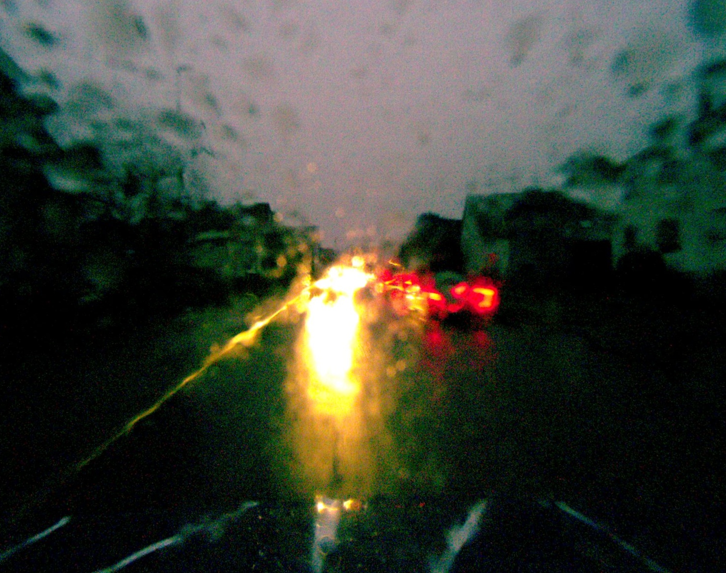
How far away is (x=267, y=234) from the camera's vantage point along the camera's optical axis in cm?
5433

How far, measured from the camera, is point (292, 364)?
322 inches

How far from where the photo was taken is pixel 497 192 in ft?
155

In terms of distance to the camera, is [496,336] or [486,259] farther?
[486,259]

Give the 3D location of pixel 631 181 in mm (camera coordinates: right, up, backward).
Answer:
(15326, 6047, -26782)

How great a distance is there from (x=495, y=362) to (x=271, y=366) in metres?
4.04

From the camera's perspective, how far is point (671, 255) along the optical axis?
2265cm

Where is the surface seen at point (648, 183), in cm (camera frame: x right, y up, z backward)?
(1489, 544, -2449)

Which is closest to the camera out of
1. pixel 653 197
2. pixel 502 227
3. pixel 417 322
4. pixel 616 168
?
pixel 417 322

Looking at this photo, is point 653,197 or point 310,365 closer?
point 310,365

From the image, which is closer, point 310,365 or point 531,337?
point 310,365

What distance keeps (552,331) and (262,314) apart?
34.8 ft

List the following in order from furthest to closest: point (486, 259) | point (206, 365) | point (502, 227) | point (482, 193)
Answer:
point (482, 193)
point (486, 259)
point (502, 227)
point (206, 365)

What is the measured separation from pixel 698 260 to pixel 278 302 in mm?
19262

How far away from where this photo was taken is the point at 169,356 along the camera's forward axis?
8426 mm

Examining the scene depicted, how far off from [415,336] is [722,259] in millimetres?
15434

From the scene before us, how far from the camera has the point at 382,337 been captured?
11.1 m

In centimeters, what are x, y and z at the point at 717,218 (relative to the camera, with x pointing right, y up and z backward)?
(1456, 281, -1953)

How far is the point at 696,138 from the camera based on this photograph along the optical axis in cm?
2050

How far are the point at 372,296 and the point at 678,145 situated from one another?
17247mm

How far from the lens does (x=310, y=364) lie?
817 centimetres

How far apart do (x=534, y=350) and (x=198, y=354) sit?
22.6ft

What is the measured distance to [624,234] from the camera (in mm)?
27140
